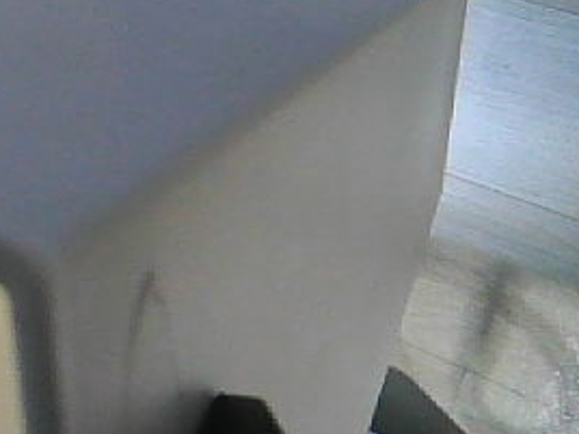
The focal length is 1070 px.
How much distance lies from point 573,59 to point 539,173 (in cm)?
8.0

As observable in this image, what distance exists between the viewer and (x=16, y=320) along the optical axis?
0.08 metres

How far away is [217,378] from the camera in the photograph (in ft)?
0.43

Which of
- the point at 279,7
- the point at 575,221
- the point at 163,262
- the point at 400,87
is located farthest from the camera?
the point at 575,221

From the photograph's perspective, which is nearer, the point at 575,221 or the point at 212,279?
the point at 212,279

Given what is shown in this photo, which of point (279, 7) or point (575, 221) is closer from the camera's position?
point (279, 7)

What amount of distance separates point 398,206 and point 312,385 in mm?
93

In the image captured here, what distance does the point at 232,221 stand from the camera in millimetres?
129

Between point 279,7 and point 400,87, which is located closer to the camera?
point 279,7

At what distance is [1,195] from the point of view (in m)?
0.09

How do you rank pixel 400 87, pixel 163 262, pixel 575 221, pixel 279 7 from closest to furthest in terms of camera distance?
pixel 163 262
pixel 279 7
pixel 400 87
pixel 575 221

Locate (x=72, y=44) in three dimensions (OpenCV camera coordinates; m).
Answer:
(-0.028, -0.022, 0.136)

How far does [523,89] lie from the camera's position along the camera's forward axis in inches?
30.18

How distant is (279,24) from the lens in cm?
18.0

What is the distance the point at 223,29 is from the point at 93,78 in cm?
4.4

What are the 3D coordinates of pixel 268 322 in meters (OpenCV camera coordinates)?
(-0.003, 0.016, 0.158)

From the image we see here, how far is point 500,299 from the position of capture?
2.572 ft

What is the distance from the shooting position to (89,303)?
3.44 inches

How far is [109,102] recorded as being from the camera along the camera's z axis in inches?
4.64

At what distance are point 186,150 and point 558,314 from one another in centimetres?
69.1

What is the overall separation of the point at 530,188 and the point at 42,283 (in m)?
0.71

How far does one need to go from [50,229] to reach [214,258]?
0.04m

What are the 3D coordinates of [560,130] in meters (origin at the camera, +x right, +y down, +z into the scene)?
(0.181, -0.059, 0.759)
